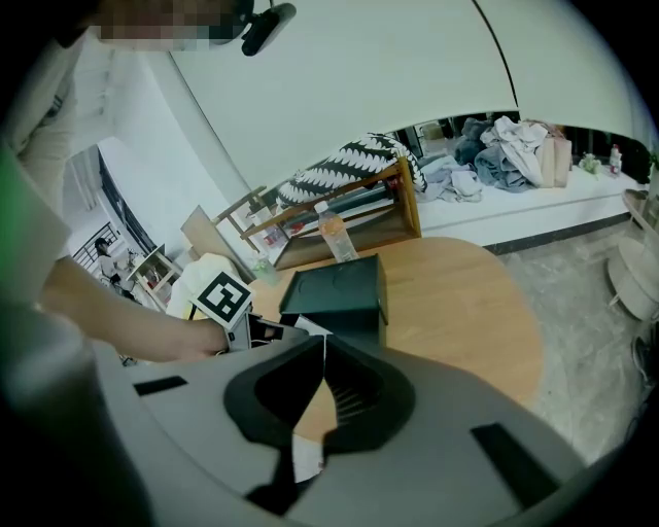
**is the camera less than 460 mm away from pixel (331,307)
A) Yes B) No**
A

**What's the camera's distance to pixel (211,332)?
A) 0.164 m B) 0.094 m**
A

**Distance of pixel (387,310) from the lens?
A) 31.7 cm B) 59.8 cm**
A

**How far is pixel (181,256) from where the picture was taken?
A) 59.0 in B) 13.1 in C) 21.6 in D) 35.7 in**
A

